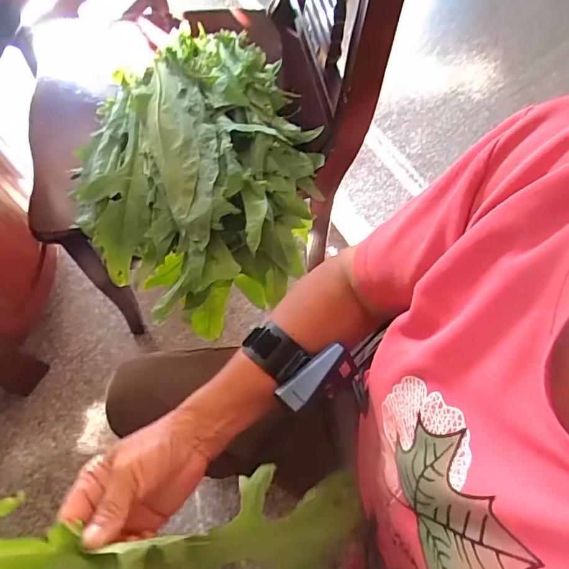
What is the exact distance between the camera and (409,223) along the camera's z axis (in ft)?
1.052

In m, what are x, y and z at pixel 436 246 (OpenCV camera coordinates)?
(0.097, -0.024, 0.293)

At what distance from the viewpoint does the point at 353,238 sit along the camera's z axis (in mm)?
1092

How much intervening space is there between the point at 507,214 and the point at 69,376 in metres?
0.919

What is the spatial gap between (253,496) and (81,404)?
2.334 feet

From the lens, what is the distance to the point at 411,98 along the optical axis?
1.171 m

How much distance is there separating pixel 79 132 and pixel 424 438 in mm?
611

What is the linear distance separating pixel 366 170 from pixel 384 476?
0.873m

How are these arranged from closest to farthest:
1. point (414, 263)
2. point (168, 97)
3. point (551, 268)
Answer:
point (551, 268) → point (414, 263) → point (168, 97)

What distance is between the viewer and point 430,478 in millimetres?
275

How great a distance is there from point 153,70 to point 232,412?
45.6cm

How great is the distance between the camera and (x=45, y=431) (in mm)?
890

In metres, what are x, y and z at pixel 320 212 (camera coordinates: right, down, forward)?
(0.054, -0.108, 0.688)

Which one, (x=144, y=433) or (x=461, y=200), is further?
(x=144, y=433)

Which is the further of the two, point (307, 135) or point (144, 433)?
point (307, 135)

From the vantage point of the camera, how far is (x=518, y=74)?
3.886ft

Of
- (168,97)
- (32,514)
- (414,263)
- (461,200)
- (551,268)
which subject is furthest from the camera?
(32,514)

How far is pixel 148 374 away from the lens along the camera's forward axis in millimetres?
502

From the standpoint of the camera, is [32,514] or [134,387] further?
[32,514]

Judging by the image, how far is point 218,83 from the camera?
1.797 feet

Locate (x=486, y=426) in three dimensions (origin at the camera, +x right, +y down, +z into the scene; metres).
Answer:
(0.109, 0.077, 0.246)

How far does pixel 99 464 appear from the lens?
1.101 feet

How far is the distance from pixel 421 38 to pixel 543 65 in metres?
0.328
